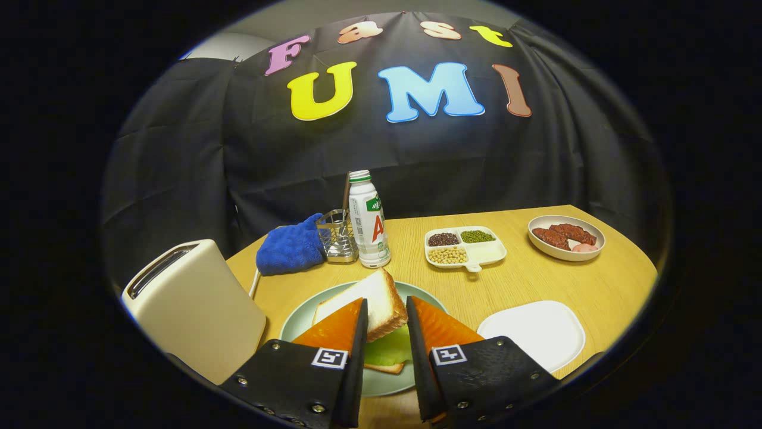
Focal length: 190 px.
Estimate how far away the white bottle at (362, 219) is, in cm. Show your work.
Actual span ~ 6.0 cm
Edges: (351, 222), (382, 216)
Span in the image = sqrt((382 - 351)**2 + (222 - 216)**2) = 32 px
Distance from the camera = focal length * actual span / span in the image = 190 * 6.0 / 32 = 35.6 cm
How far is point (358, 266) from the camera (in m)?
0.396
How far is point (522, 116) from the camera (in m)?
0.498
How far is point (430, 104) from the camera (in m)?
0.546
